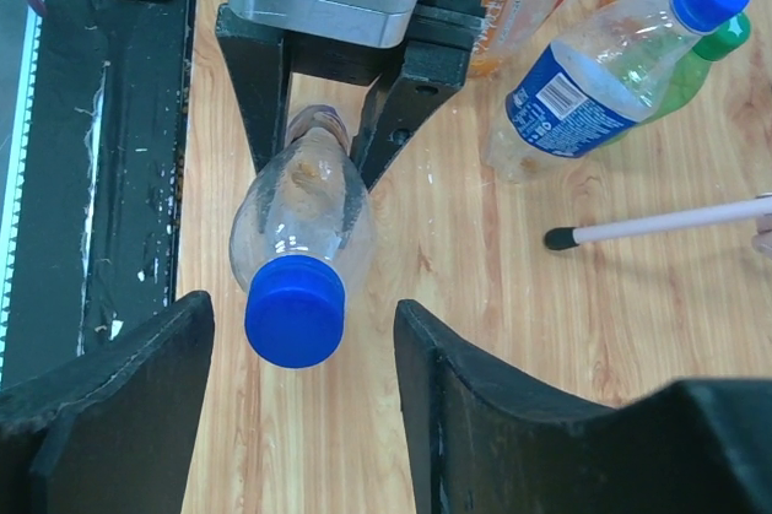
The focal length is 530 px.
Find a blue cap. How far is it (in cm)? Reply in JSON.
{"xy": [296, 291], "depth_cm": 14.8}
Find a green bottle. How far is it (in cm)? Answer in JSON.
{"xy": [719, 48], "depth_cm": 34.6}
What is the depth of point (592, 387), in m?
0.445
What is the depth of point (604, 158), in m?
0.491
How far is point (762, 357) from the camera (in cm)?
47.2
